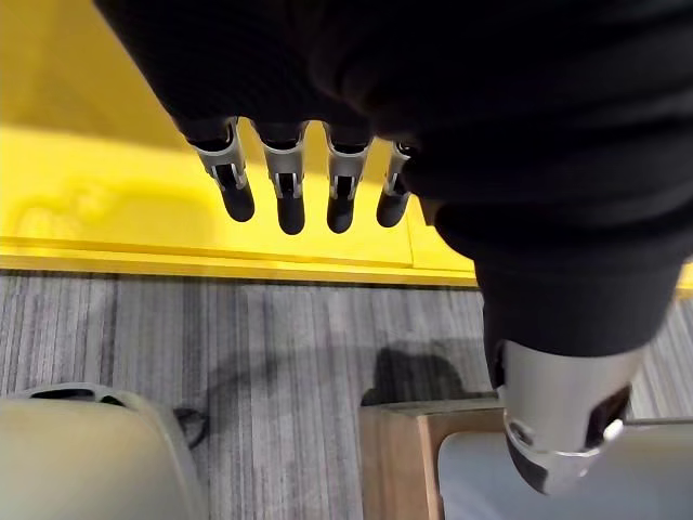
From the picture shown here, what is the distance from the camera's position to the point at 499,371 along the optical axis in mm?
102

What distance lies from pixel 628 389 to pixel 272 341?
556mm

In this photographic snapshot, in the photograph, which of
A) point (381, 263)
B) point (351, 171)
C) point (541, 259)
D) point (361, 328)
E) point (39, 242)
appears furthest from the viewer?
point (361, 328)

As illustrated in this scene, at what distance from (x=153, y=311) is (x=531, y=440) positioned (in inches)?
22.57

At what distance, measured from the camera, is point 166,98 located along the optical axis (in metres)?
0.08

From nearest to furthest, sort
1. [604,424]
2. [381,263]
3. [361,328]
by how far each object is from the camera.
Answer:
[604,424] < [381,263] < [361,328]

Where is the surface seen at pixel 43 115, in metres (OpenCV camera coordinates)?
(-0.337, -0.170, 0.355)

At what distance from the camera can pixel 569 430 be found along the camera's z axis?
99 millimetres

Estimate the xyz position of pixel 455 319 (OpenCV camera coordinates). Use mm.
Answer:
(230, 109, 743)

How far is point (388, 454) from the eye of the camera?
0.57 metres

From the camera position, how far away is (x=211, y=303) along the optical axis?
0.57 m

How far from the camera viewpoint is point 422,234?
20.23 inches

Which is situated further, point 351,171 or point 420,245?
point 420,245

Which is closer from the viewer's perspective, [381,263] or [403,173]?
[403,173]

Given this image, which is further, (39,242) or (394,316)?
(394,316)

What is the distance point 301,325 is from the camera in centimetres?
61.6

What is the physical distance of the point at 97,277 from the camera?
1.697ft

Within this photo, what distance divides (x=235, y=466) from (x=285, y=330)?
222mm

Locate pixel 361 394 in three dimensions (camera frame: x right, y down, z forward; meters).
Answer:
(0.013, 0.234, 0.619)

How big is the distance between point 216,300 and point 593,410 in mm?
573

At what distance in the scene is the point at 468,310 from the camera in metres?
0.76

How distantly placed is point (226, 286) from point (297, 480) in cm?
34.7
